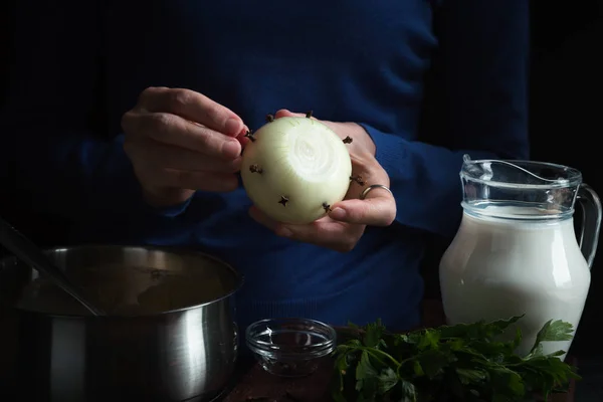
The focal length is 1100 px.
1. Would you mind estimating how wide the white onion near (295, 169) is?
9.1 centimeters.
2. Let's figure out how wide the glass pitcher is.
16.6 centimeters.
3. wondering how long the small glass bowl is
7.5 centimeters.
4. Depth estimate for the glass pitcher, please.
95.0 centimeters.
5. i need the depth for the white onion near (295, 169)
94.1 centimeters.
